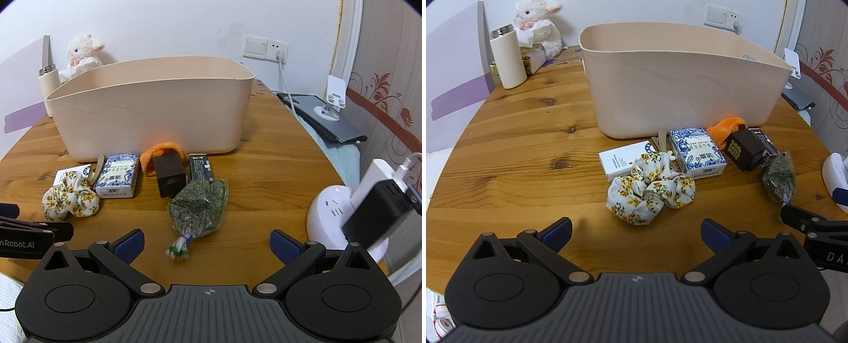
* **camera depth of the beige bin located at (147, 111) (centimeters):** 21
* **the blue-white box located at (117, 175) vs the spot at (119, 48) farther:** spot at (119, 48)
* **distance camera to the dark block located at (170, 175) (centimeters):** 21
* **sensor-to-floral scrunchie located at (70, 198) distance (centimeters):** 19
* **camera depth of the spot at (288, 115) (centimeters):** 43
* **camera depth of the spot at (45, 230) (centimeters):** 12
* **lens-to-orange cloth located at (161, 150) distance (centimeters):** 23
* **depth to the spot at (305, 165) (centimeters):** 29
